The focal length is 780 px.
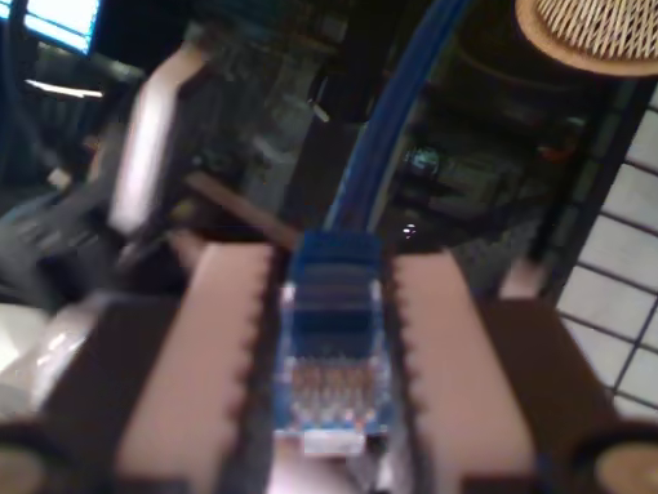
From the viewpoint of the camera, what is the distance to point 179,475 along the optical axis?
0.244ft

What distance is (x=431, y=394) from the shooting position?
8.5 centimetres

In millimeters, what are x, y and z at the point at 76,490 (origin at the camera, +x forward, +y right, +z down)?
(70, -22, 22)

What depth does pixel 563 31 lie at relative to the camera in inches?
83.16

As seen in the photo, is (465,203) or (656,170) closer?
(656,170)

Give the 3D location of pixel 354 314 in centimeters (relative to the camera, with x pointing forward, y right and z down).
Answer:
(11.0, 0.4, 0.9)

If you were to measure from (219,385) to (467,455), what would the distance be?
0.028 metres

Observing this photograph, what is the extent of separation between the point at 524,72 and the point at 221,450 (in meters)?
2.773

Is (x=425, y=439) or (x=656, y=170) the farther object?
(x=656, y=170)

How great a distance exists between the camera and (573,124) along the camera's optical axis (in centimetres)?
262.5

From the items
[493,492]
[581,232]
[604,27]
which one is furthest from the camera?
[581,232]

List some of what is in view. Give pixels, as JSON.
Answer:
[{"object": "blue cable", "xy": [398, 101]}, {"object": "translucent blue plug", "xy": [330, 370]}]

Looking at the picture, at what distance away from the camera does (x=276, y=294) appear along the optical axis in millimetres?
116

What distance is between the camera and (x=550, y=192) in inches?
103.22

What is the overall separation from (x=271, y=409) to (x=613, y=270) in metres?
2.423

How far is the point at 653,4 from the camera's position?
2122mm

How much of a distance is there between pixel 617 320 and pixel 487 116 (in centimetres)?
86.5

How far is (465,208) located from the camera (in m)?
2.764
